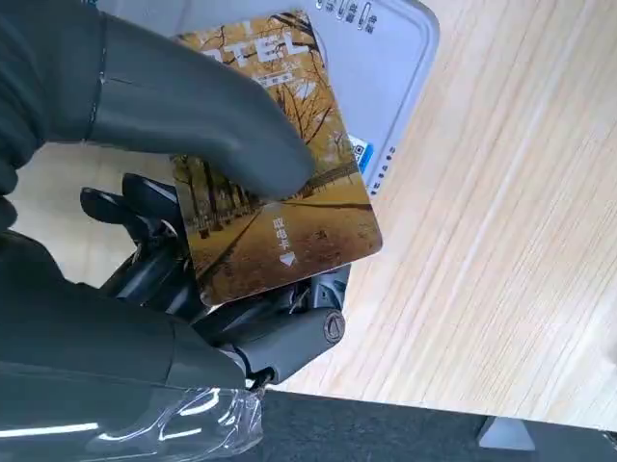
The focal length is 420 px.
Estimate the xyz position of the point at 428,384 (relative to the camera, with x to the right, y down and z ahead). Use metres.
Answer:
(0.073, 0.094, 0.252)

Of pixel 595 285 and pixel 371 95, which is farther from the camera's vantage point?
pixel 595 285

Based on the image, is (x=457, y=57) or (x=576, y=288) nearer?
(x=457, y=57)

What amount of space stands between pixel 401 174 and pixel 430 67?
4.9 cm

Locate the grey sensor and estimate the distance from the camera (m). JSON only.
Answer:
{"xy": [378, 58], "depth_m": 0.166}

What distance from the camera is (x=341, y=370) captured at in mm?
228

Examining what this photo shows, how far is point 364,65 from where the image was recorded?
0.166 metres

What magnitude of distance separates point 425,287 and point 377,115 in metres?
0.099

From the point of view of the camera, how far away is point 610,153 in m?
0.230

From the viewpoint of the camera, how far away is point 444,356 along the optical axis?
0.248m

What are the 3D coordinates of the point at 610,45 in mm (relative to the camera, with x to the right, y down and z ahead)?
(149, -92, 206)

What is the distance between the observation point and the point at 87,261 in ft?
0.601

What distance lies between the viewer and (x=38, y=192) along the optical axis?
168mm

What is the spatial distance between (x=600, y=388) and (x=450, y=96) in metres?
0.260

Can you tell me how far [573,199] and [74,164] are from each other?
9.96 inches

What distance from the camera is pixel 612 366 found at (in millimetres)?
301

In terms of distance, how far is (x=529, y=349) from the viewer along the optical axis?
0.884ft
